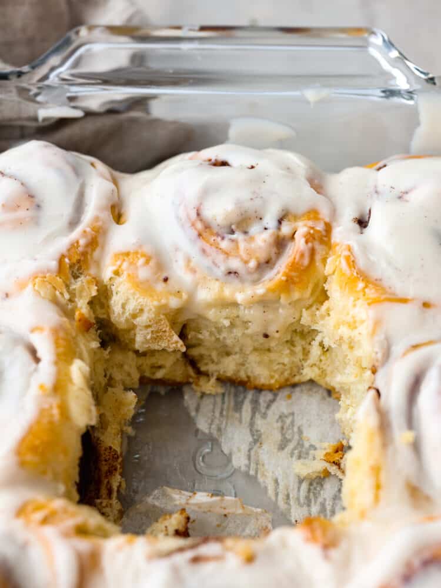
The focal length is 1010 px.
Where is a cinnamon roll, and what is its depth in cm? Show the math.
Position in the image: (221, 261)
Endpoints: (193, 380), (241, 147)
Size in pixels = sqrt((241 - 193)**2 + (380 - 147)**2) = 238 px
Real size ~ 8.3 cm
Distance = focal length * real size / size in pixels = 1010 * 8.3 / 238 = 35.2 cm
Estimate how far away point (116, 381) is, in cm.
36.5
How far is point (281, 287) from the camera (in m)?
0.34
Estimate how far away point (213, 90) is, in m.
0.41
